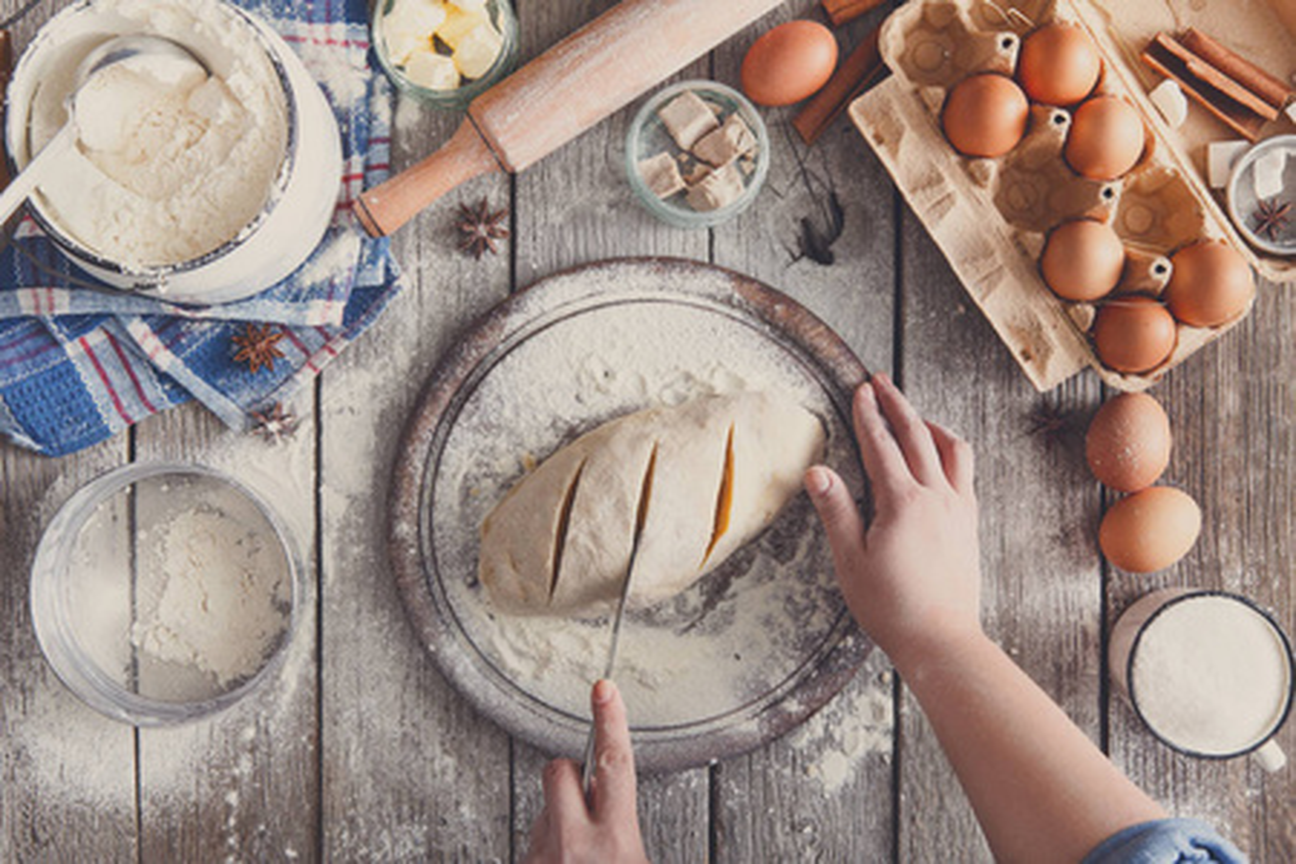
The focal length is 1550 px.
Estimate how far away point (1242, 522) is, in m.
0.888
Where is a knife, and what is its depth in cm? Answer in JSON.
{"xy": [620, 609], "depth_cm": 82.0}
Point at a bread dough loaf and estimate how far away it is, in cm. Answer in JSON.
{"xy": [681, 508], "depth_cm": 81.6}
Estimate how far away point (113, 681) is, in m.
0.861
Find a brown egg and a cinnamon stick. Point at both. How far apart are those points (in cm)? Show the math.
Brown egg: at (790, 61), depth ≈ 84.1 cm
Cinnamon stick: at (842, 87), depth ≈ 86.3 cm
Offset in the image plane ≈ 3.2 cm
Depth offset = 86.3 - 84.1 = 2.2 cm
Total distance = sqrt(offset in the image plane^2 + depth offset^2) = sqrt(3.2^2 + 2.2^2) = 3.9 cm
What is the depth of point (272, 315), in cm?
85.2
